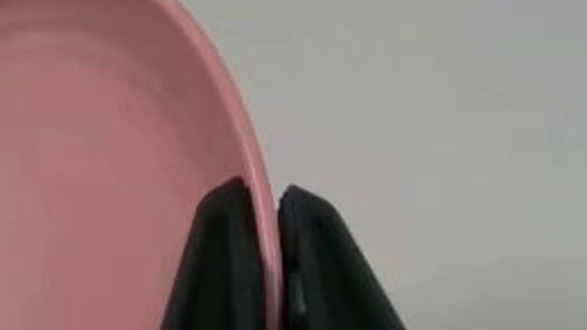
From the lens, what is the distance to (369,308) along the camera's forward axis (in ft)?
0.305

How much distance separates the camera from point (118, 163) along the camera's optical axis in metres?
0.145

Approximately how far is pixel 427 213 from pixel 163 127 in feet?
0.783

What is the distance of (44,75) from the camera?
15.6 cm

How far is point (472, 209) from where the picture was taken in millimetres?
354

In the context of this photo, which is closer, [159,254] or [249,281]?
[249,281]

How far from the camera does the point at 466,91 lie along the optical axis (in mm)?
415

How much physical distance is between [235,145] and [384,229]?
251mm

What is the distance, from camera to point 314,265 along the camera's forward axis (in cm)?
10.0

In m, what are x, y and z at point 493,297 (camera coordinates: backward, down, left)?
(-0.317, 0.056, -0.083)

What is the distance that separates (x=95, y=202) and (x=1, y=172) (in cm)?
2.9

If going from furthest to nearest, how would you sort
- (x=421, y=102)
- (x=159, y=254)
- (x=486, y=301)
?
(x=421, y=102) > (x=486, y=301) > (x=159, y=254)

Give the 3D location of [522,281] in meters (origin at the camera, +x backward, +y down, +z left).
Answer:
(-0.319, 0.050, -0.095)

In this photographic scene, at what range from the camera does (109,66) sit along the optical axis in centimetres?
14.7

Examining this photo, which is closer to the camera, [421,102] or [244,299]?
[244,299]

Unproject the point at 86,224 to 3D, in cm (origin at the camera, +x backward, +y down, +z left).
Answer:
(-14.7, 1.2, 4.3)

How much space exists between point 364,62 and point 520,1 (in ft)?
0.318

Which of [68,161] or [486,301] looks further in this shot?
[486,301]

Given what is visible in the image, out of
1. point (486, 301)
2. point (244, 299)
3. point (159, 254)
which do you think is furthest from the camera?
point (486, 301)

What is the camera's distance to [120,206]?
14.3cm

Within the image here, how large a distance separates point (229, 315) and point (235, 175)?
0.107ft

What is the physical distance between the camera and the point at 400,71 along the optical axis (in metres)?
0.442
